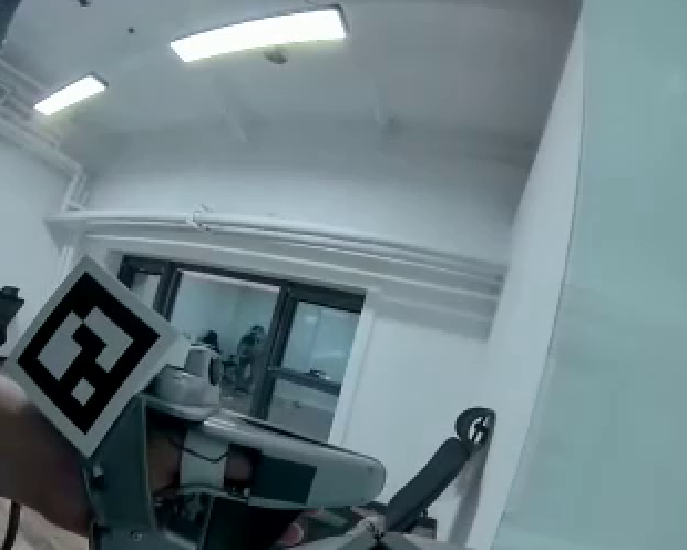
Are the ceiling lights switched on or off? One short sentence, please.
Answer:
The ceiling lights are switched on.
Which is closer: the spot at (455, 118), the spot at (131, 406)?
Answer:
The spot at (131, 406)
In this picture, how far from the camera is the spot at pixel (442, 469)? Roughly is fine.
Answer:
Roughly 99 cm
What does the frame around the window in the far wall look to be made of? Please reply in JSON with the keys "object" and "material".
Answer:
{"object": "window frame", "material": "dark-coloured metal, by the look of it"}
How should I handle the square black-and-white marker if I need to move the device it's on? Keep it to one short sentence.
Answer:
Hold the device by its body rather than the marker, so the pattern doesn't get bent, smudged or covered.
